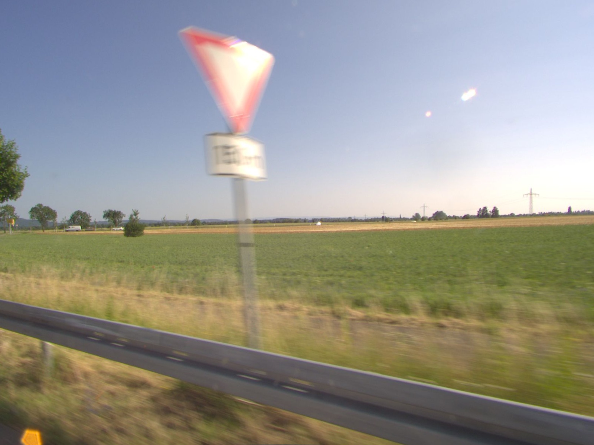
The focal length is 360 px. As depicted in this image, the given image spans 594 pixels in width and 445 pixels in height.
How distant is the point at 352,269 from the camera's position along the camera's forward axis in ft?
57.8

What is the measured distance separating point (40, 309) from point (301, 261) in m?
16.1

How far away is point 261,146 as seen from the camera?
3063mm

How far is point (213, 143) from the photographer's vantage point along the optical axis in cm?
265

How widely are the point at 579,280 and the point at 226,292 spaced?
12.4m

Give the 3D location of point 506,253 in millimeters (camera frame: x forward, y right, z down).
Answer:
(22394, 12456, 1810)

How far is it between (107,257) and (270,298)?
21766 millimetres

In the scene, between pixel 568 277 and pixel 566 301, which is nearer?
pixel 566 301

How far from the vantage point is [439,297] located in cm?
1069

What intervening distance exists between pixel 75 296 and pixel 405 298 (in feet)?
26.2

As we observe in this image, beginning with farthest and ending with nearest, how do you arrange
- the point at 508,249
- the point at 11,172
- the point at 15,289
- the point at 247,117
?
1. the point at 508,249
2. the point at 11,172
3. the point at 15,289
4. the point at 247,117

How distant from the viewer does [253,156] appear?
2913 millimetres

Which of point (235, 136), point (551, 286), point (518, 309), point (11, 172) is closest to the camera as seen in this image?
point (235, 136)

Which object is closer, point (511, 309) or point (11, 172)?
point (511, 309)

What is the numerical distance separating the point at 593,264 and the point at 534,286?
5.56 metres

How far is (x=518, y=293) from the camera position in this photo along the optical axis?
38.2ft

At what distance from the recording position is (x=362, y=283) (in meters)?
14.5

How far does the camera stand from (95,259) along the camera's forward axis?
2751 centimetres

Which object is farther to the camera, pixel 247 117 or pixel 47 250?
pixel 47 250

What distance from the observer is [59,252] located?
36.0 m

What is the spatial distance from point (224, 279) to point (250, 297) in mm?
2042

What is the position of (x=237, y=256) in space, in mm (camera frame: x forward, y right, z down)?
(26556, -4370, 2374)

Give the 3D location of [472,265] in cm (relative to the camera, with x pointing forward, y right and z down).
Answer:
(1674, 782, 188)
